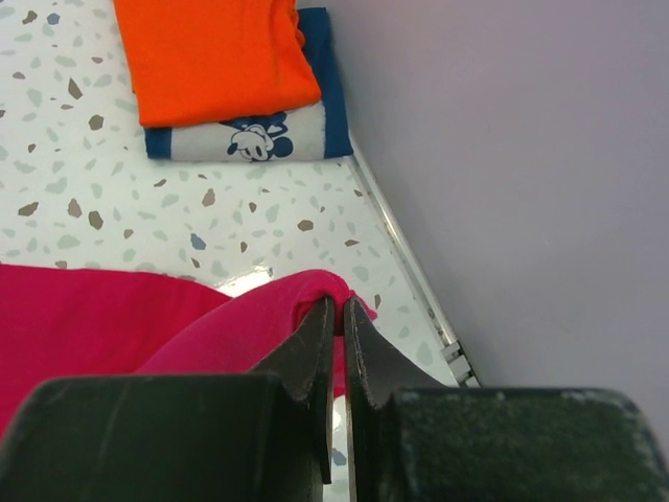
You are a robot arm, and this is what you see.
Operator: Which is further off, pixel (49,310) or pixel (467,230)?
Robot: Of pixel (49,310) and pixel (467,230), the more remote from the camera is pixel (467,230).
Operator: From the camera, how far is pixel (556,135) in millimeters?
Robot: Measured from the camera, pixel (556,135) is 328 millimeters away.
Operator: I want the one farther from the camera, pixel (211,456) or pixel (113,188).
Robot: Between pixel (211,456) and pixel (113,188), the more distant from the lens is pixel (113,188).
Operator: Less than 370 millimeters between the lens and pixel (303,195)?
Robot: no
